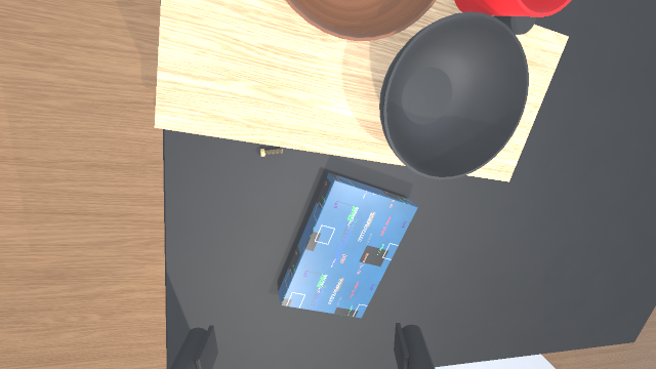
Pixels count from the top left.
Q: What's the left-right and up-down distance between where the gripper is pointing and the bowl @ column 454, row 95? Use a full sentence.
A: In its own frame, the gripper should go toward the bowl @ column 454, row 95 by 17.2 centimetres right and 6.6 centimetres up.
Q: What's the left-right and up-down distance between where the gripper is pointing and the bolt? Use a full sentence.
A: In its own frame, the gripper should go toward the bolt by 5.6 centimetres left and 0.9 centimetres up.
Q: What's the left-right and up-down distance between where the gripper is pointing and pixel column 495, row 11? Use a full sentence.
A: In its own frame, the gripper should go toward pixel column 495, row 11 by 18.1 centimetres right and 15.4 centimetres up.
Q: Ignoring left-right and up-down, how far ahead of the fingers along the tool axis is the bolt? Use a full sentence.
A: In the pointing direction, the distance still to close between the jaws and the bolt is 26.4 centimetres.
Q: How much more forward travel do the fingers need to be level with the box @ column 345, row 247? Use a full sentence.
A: The along-axis distance from the fingertips to the box works out to 26.7 centimetres.
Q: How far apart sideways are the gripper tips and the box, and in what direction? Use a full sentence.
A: The off-center distance of the box from the gripper centerline is 3.4 centimetres right.
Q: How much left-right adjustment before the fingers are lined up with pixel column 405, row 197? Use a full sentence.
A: The lateral shift required before the jaws line up with pixel column 405, row 197 is 12.0 centimetres right.
